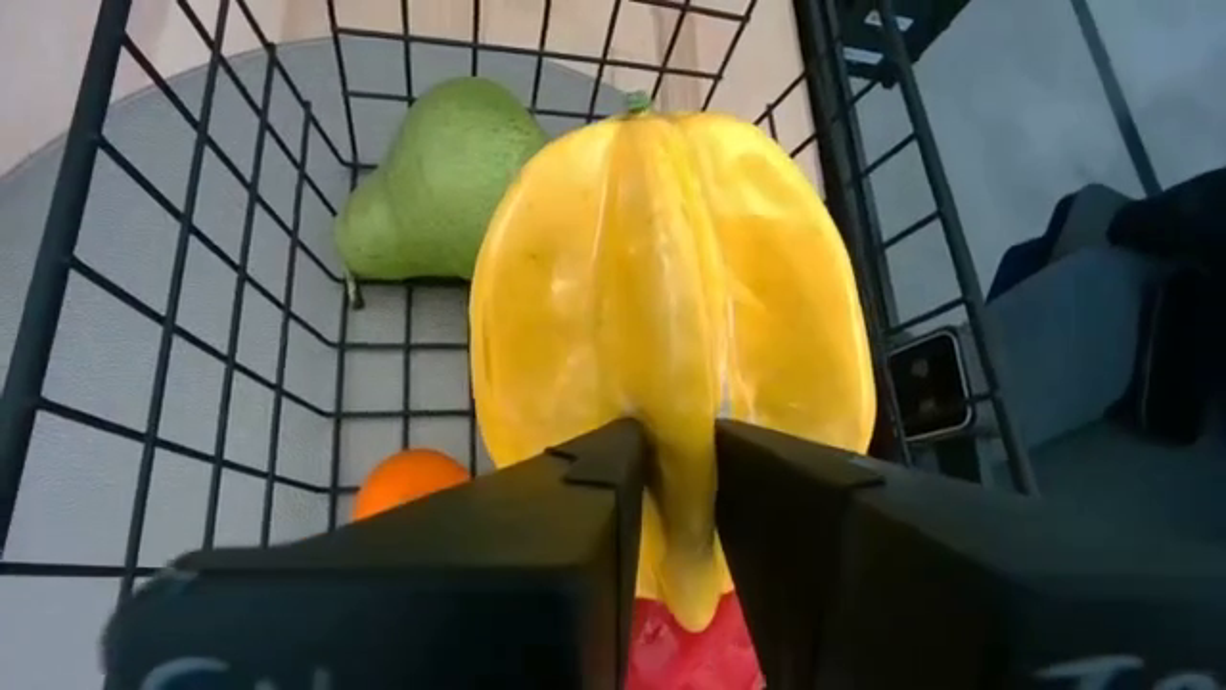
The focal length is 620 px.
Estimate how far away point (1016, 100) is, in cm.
162.2
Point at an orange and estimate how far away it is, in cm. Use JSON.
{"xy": [407, 482], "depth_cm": 20.5}
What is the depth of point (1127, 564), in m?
0.042
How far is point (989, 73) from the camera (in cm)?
163.0
